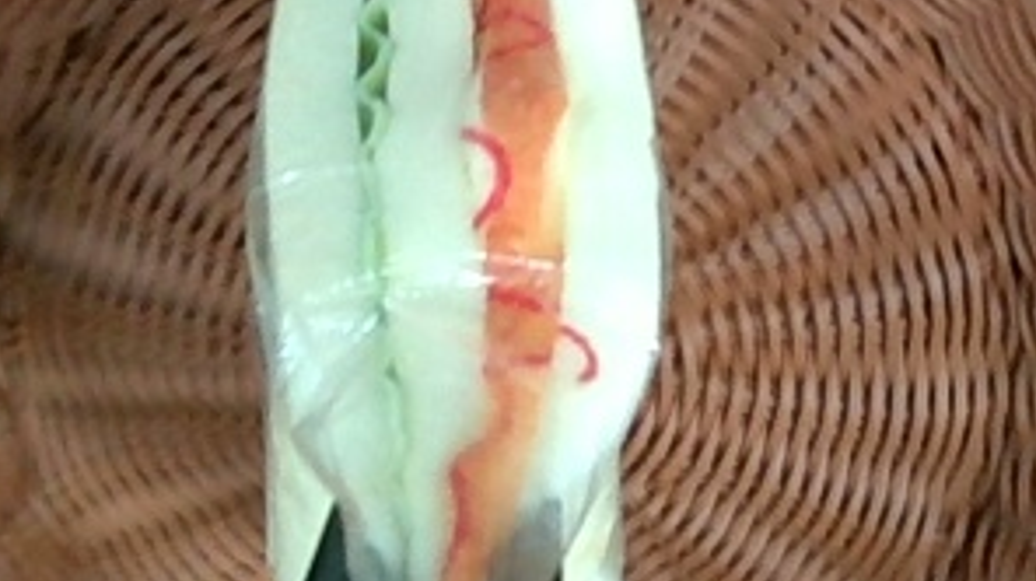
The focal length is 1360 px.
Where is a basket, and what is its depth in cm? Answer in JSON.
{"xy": [978, 288], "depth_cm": 28.5}
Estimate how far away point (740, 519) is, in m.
0.295
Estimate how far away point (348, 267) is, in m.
0.139
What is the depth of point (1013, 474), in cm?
29.1
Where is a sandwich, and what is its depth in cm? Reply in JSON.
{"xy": [460, 253], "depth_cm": 13.9}
